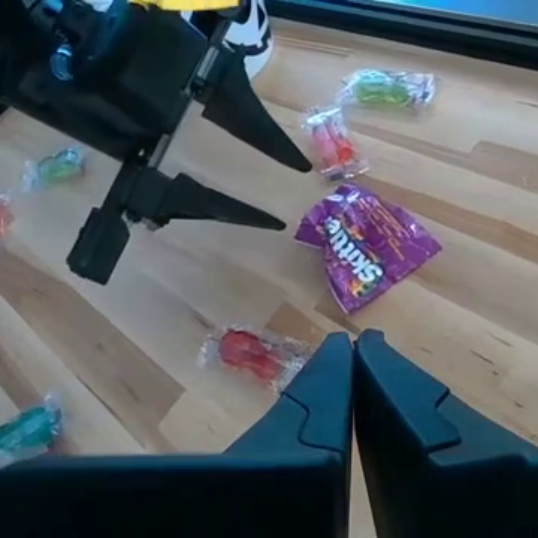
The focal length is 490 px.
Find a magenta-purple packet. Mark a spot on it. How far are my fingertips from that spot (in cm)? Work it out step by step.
Where the fingertips would meet: pixel (356, 351), depth ~ 10.9 cm
Magenta-purple packet: pixel (375, 241), depth ~ 30.9 cm
Forward = object depth - fingertip depth = 30.9 - 10.9 = 20.0 cm
Right of the fingertips ~ 3.2 cm
Down from the fingertips ~ -3.6 cm
Straight-line distance = sqrt(forward**2 + right**2 + down**2) = sqrt(20.0**2 + 3.2**2 + (-3.6)**2) = 20.6 cm
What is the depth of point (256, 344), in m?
0.31
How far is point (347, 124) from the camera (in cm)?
37.6
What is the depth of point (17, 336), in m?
0.38
